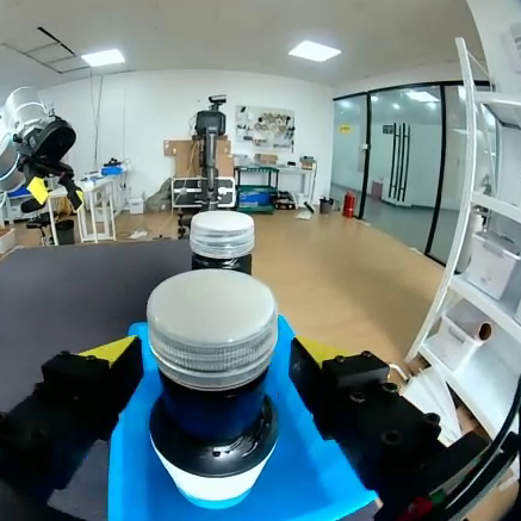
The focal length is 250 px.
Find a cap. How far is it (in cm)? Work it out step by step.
Pixel: (212, 317)
Edge pixels: (149, 329), (277, 329)
Size in pixels = 277 - 149 = 128 px
Actual size: about 4.0 cm
Depth = focal length * actual size / size in pixels = 250 * 4.0 / 128 = 7.8 cm
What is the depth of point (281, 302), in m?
1.751
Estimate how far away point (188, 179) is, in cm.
349.3
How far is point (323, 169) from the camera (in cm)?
463.0
